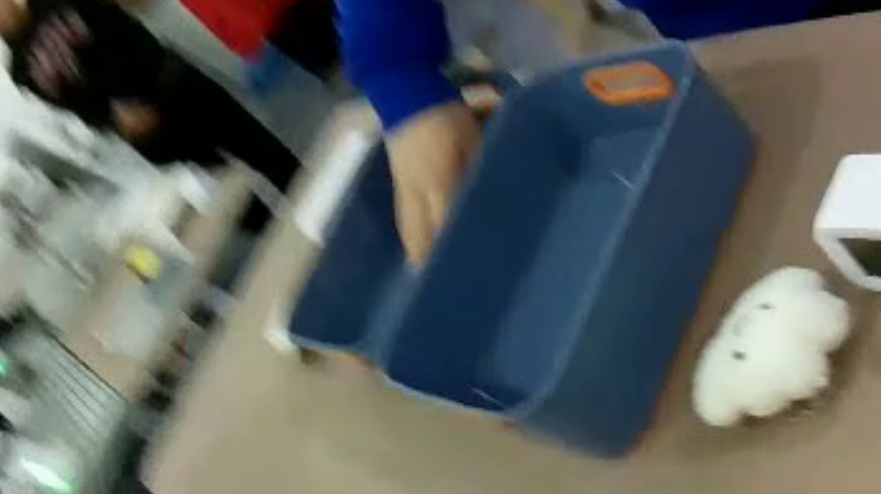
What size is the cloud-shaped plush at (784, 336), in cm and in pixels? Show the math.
Physical size: about 9.9 cm
Edge pixels: (726, 425), (823, 279)
Apparent size = sqrt((823 - 726)^2 + (425 - 279)^2) = 175 px
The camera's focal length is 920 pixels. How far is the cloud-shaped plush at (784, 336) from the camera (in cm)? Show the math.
Depth = focal length * physical size / apparent size = 920 * 9.9 / 175 = 52.0 cm
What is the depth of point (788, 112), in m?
0.60
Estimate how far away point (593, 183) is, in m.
0.73
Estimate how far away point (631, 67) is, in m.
0.63
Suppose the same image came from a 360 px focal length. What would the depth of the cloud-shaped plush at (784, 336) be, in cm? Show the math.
Depth = focal length * physical size / apparent size = 360 * 9.9 / 175 = 20.4 cm
